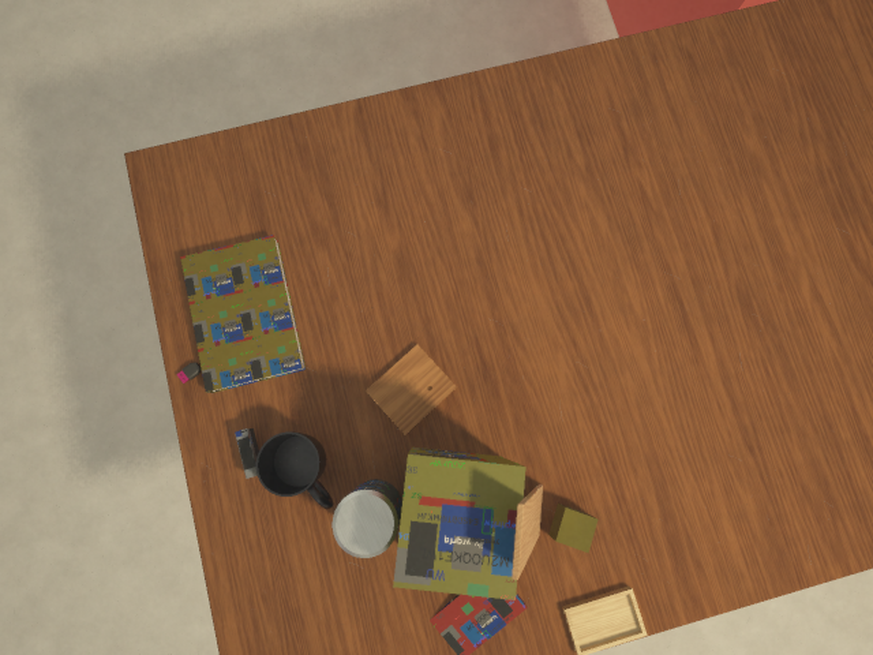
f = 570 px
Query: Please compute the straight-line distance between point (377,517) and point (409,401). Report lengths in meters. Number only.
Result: 0.17
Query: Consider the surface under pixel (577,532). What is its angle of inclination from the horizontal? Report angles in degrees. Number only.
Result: 0
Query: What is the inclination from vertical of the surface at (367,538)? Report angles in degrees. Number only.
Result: 90
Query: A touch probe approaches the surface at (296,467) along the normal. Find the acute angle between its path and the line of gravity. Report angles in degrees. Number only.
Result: 0
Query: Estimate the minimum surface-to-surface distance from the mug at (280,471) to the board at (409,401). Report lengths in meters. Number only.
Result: 0.08
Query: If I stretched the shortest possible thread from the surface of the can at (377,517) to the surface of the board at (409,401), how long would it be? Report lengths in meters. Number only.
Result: 0.06
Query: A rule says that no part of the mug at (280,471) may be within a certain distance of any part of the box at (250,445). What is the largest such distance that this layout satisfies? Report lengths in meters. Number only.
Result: 0.01
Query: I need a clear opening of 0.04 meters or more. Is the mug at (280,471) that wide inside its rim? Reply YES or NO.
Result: YES
